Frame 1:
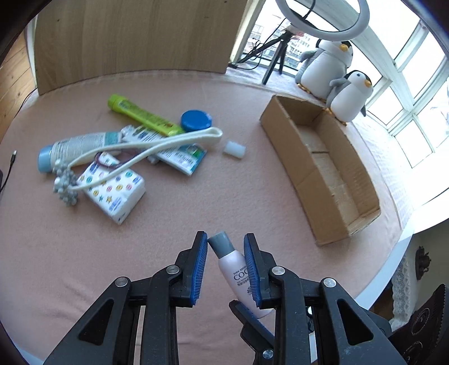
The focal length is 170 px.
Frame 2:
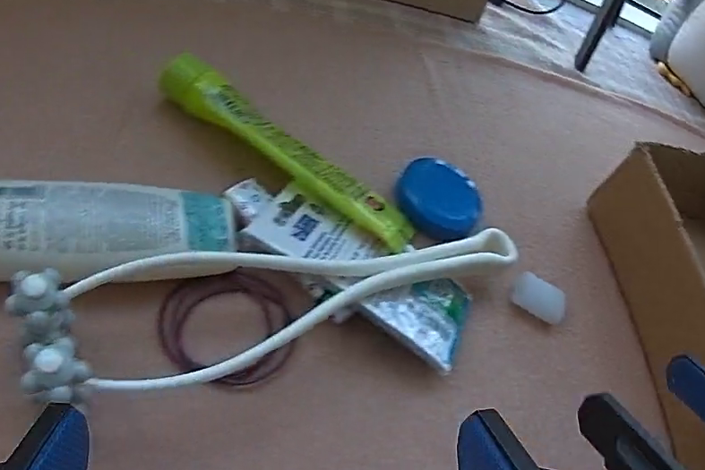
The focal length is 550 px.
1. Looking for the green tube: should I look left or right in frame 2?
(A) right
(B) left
(B)
